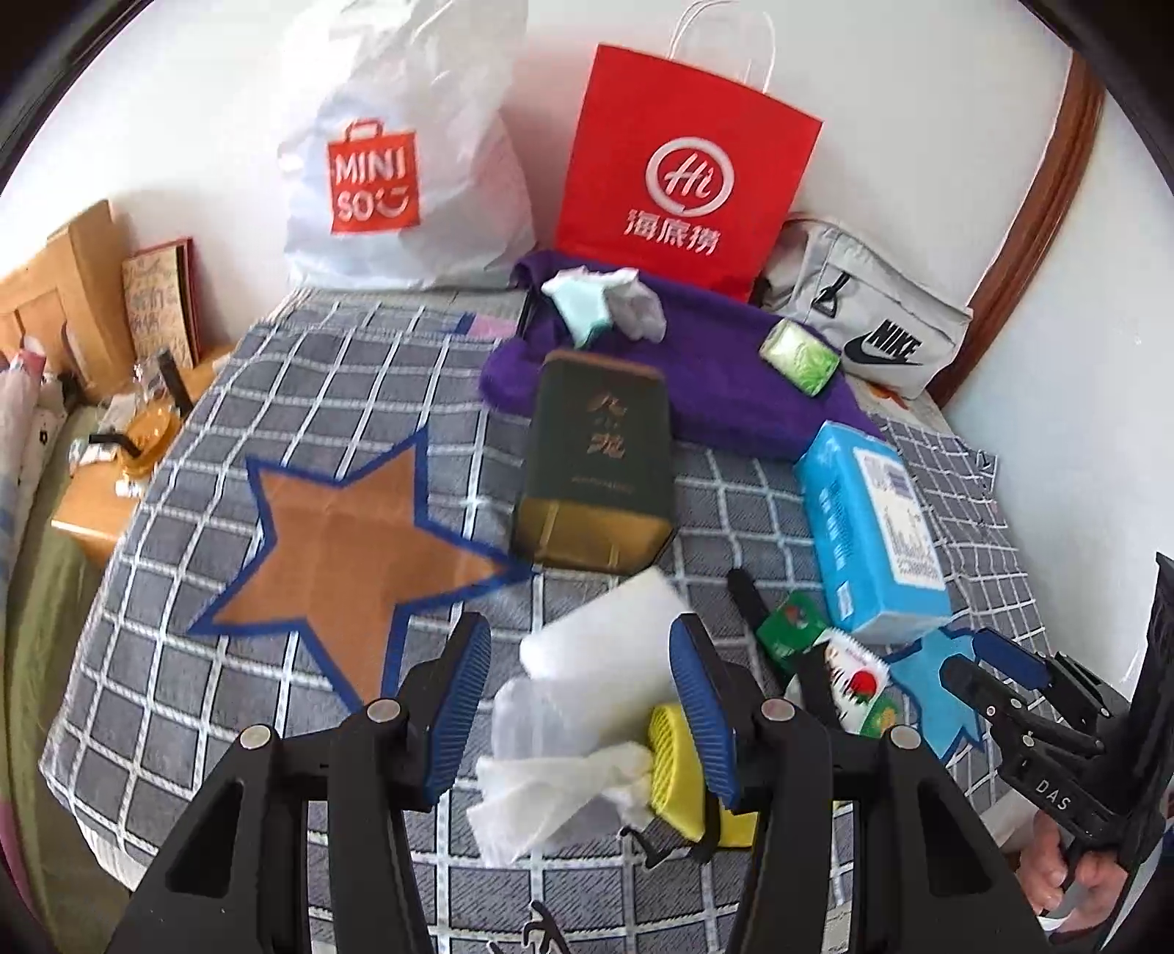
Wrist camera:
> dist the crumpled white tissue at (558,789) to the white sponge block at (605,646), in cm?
roughly 6.8 cm
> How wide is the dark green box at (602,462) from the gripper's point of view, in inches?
3.0 in or so.
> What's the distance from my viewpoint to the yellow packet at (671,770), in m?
Roughly 0.167 m.
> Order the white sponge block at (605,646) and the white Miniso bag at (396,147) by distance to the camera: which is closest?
Going with the white sponge block.
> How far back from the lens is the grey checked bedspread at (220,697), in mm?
Depth: 159 mm.
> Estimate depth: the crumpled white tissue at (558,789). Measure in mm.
About 153 mm from the camera.
